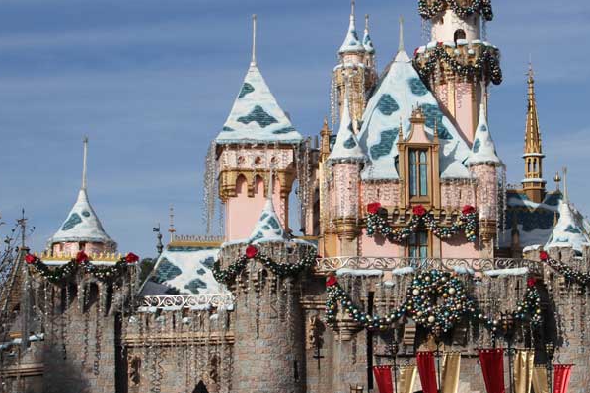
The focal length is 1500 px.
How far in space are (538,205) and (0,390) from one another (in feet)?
65.6

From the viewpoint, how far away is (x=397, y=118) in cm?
5147

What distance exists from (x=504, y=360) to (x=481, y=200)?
5549 mm

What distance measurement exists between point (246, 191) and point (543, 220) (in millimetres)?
10747

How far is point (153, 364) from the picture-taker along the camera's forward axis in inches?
1887

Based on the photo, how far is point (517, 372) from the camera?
4312 cm

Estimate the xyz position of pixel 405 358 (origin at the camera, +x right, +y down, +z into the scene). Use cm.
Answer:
(345, 507, 4708)

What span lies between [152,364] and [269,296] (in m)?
4.60

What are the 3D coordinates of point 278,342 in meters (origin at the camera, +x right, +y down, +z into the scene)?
(-0.50, 4.49, 46.32)

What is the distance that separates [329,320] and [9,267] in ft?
33.0

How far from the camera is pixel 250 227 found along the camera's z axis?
5291 cm

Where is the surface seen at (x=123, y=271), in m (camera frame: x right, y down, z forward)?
(-5.43, 2.37, 47.90)

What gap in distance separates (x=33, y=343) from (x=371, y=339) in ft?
35.3

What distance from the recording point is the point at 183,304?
160 ft

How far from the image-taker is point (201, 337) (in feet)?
157

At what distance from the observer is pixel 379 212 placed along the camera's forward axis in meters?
49.4

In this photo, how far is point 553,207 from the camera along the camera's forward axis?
54.5 m

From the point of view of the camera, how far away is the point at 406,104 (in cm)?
5200
